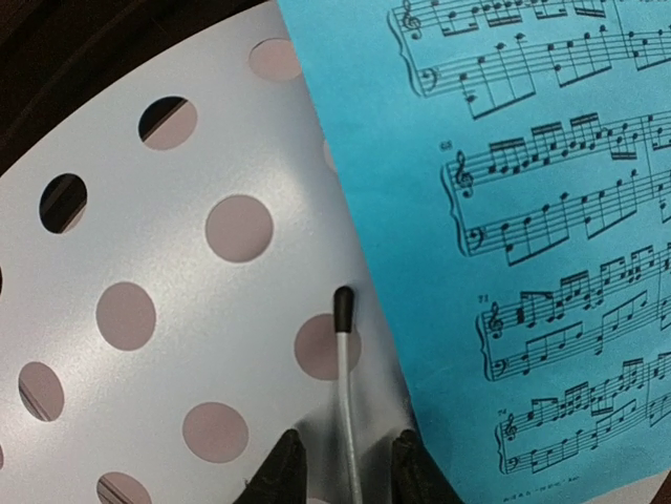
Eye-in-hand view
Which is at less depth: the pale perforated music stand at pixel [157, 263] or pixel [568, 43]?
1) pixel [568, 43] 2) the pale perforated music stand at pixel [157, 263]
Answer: 1) pixel [568, 43]
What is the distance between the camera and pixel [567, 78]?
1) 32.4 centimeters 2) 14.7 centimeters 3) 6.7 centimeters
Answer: 3) 6.7 centimeters
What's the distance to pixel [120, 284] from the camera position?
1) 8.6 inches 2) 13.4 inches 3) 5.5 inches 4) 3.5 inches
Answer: 4) 3.5 inches
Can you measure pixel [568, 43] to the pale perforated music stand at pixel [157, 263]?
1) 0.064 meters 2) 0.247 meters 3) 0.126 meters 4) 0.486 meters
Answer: 3) 0.126 meters
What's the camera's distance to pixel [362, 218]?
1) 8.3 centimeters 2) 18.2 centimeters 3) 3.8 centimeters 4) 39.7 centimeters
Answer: 1) 8.3 centimeters
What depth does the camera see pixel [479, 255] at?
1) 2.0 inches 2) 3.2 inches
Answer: 2) 3.2 inches
